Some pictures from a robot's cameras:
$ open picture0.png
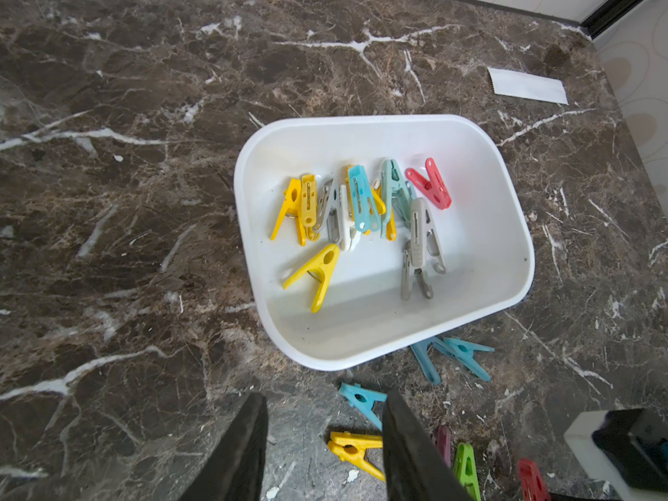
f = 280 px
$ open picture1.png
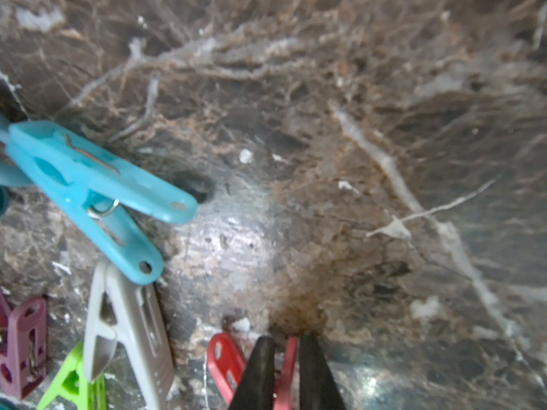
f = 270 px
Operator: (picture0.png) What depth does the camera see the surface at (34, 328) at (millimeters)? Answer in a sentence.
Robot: The z-distance from the camera to the surface at (34, 328) is 174 mm.
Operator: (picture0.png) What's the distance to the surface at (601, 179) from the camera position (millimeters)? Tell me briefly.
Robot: The camera depth at the surface at (601, 179) is 436 mm.
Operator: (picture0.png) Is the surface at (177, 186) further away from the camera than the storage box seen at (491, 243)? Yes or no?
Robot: No
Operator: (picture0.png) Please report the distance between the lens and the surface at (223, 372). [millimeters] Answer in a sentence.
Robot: From where the picture was taken, the surface at (223, 372) is about 206 mm away.
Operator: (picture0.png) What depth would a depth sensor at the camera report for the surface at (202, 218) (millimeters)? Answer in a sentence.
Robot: The distance between the lens and the surface at (202, 218) is 225 mm.
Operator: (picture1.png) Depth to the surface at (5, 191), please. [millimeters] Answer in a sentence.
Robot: The distance from the camera to the surface at (5, 191) comes out to 105 mm.
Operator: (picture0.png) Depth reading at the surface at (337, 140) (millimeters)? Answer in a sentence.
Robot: The distance from the camera to the surface at (337, 140) comes out to 232 mm.
